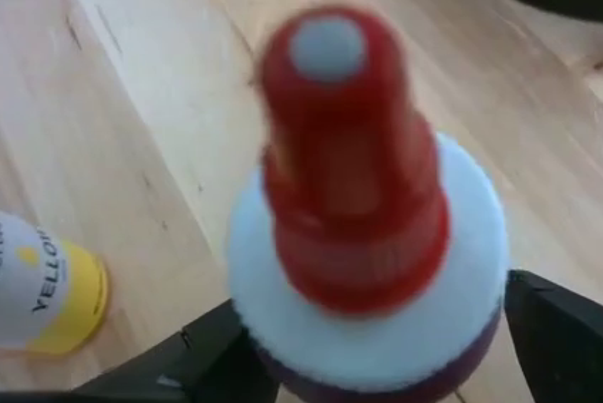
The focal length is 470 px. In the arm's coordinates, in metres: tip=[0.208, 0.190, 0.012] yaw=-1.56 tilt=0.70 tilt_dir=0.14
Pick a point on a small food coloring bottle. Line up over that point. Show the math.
Small food coloring bottle: at (360, 220)
Spot straight below the gripper: (409, 293)
Error right in the picture ≈ -0.005 m
Error up in the picture ≈ -0.001 m
Picture right, in the arm's axes = (cos(yaw), sin(yaw)) = (cos(-1.56), sin(-1.56)) = (0.011, -1.000)
Picture up, in the arm's axes = (-sin(yaw), cos(yaw)) = (1.000, 0.011)
Move = error right * picture right + error up * picture up = -0.005 * (0.011, -1.000) + (-0.001) * (1.000, 0.011) = (-0.001, 0.005) m
New position = tip + move = (0.208, 0.190) + (-0.001, 0.005) = (0.207, 0.195) m
Distance to move = sqrt((-0.001)^2 + 0.005^2) = 0.005 m
Lined up already (within 0.02 m)? 0.005 < 0.02, so yes
